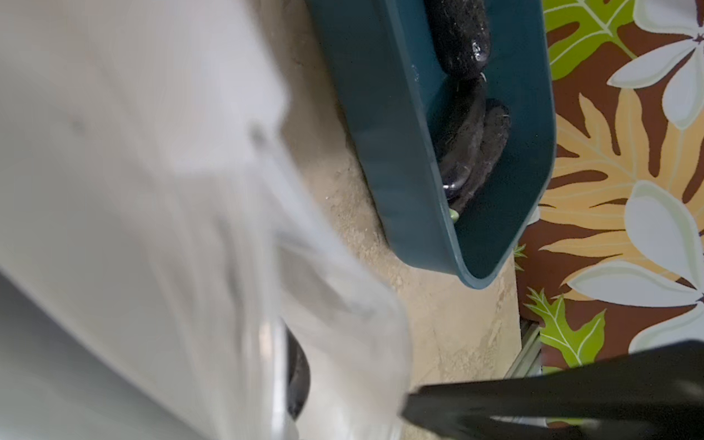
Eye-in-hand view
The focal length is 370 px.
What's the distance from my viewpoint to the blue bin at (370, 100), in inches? 10 in
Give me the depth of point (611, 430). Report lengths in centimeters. 12 cm
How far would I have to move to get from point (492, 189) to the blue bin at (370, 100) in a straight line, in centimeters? 20 cm
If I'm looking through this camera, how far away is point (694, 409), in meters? 0.10 m
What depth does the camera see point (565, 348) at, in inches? 25 in
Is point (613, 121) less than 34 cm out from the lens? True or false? False
